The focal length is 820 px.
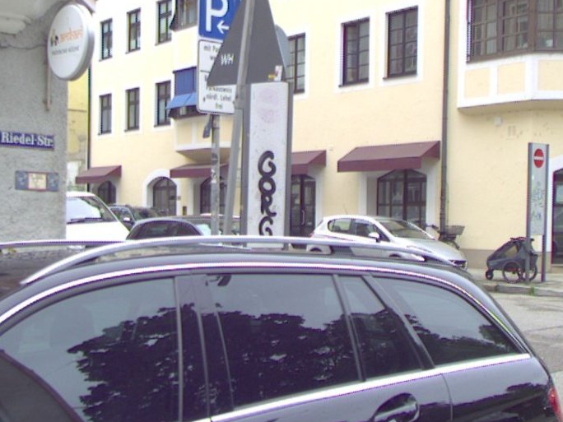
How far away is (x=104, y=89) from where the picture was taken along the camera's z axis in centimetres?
3575

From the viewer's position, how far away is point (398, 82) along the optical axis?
2353 centimetres

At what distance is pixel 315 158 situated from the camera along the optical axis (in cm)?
2522

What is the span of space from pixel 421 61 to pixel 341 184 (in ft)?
14.2

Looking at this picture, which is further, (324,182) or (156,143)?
(156,143)

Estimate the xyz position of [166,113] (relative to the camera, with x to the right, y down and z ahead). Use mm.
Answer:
(-4617, -3749, 32332)

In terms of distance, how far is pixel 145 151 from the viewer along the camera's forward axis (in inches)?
1310

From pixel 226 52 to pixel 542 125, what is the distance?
16.4 m

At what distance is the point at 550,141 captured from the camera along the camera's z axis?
67.0 ft

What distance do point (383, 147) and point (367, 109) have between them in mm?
1483

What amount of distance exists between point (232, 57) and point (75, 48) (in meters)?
3.80

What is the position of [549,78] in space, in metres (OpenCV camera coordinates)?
(6.22, -2.98, 20.08)

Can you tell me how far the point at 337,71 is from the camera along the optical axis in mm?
25278

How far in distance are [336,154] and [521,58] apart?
6.67 meters

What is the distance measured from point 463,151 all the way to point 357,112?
391 centimetres

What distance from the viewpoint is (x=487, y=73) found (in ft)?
68.9

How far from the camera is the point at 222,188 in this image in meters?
6.23

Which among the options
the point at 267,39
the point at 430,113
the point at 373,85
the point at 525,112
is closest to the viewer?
the point at 267,39

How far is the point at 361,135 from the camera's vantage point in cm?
2458

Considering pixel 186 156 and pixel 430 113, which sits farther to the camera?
pixel 186 156

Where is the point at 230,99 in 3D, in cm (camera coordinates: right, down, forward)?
(-41, -81, 623)

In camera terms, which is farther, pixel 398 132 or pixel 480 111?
pixel 398 132

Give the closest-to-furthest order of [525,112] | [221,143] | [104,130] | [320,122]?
1. [221,143]
2. [525,112]
3. [320,122]
4. [104,130]
